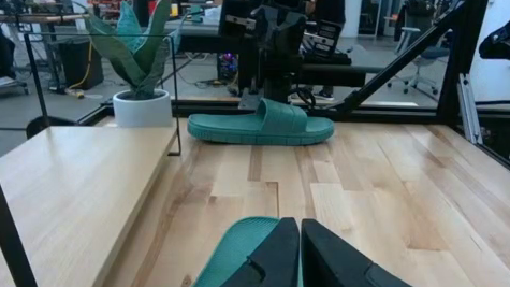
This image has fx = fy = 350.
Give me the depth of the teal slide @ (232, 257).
about 27.6 centimeters
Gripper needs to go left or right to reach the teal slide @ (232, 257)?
left
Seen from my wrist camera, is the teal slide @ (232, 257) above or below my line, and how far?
10.3 centimeters down
